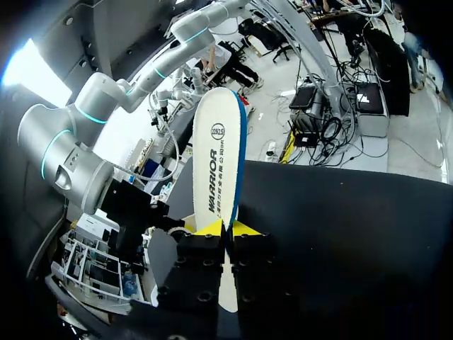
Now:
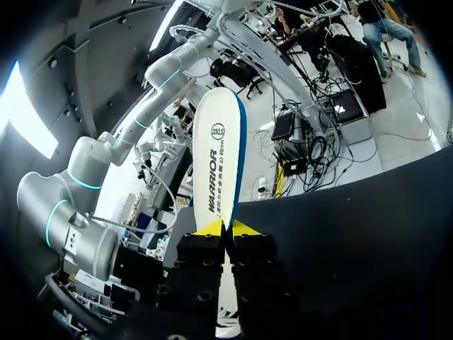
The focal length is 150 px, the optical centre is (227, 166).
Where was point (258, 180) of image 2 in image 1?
[268, 144]
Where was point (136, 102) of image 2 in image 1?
[156, 51]
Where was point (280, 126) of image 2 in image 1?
[300, 97]
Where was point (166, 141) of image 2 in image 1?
[184, 91]
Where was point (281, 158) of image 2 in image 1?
[295, 127]
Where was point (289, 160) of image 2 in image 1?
[302, 131]
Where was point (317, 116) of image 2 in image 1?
[338, 98]
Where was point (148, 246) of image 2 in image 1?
[151, 192]
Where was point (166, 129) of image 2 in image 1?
[186, 79]
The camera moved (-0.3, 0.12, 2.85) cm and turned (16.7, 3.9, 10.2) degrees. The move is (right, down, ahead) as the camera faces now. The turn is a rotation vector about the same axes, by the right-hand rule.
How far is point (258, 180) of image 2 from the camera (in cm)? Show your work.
In image 1: (268, 144)
Lens distortion: small
Without the rotation = (268, 144) rotated by (-16.7, -3.9, -10.2) degrees = (256, 182)
Shift in x = 256 - 258 = -2 px, too small to triangulate
Estimated depth ~ 158.2 cm
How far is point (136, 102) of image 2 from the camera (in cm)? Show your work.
In image 1: (156, 51)
Lens distortion: too large to triangulate
Estimated depth ~ 401.9 cm
